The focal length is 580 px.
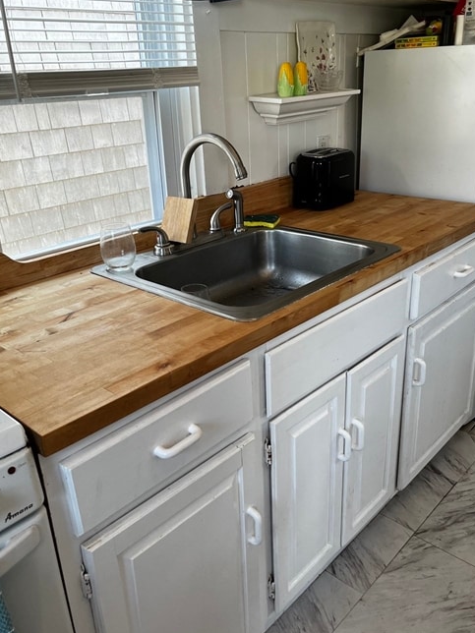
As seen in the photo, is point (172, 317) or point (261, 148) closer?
point (172, 317)

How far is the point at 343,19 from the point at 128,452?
74.5 inches

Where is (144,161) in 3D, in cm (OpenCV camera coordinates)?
(-28, -46, 173)

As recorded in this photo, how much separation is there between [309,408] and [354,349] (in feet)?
0.67

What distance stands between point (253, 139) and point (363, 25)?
771mm

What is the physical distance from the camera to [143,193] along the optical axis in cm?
175

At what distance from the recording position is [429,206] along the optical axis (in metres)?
2.03

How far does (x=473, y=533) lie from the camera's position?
1.86m

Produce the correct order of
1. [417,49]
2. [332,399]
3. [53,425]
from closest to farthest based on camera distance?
1. [53,425]
2. [332,399]
3. [417,49]

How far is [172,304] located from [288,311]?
0.26m

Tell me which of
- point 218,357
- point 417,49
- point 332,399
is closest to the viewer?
point 218,357

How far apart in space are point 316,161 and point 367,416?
91cm

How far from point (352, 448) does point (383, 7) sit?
5.91 feet

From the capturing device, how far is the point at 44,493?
0.88 meters

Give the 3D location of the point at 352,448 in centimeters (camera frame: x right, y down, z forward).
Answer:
(30, 35, 152)

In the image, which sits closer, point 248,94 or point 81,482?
point 81,482

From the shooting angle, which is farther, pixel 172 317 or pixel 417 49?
pixel 417 49

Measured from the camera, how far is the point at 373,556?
1789 mm

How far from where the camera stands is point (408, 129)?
2177 mm

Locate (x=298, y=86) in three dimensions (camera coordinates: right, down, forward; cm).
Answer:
(20, -77, 193)

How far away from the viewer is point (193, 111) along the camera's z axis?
1724 mm

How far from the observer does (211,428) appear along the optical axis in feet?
3.61

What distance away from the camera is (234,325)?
114cm
